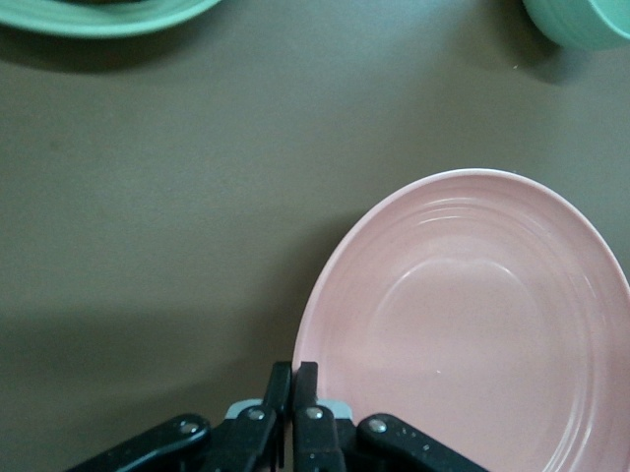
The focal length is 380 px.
### Taking 27 centimetres as the threshold, is the pink plate at (x=463, y=324) beyond it from the camera?
A. Yes
B. No
B

### Please tell me whether the point at (x=432, y=102) or the point at (x=601, y=328) is farther from the camera.
A. the point at (x=601, y=328)
B. the point at (x=432, y=102)
B

### Estimate the distance that separates the pink plate at (x=463, y=324) and the point at (x=432, y=102).
A. 7.6 centimetres
B. 3.7 centimetres
C. 1.8 centimetres
D. 15.4 centimetres
D

### What's the distance from my viewpoint to the point at (x=437, y=125)?
A. 18.4 centimetres
B. 26.0 centimetres
B

### Can you tell if the point at (x=442, y=132) is closer to the camera than the point at (x=517, y=450)?
A. Yes
B. No
B

### At what distance from the camera does the point at (x=119, y=458) appear?
A. 6.4 centimetres
B. 9.6 centimetres
B

### what depth is the point at (x=260, y=93) at
A. 6.8 centimetres
B. 12.0 centimetres
C. 37.1 centimetres
D. 21.1 centimetres
D

### Kindly provide the distance between the point at (x=119, y=458) and the point at (x=442, y=132).
A. 38.3 centimetres
B. 25.1 centimetres
B

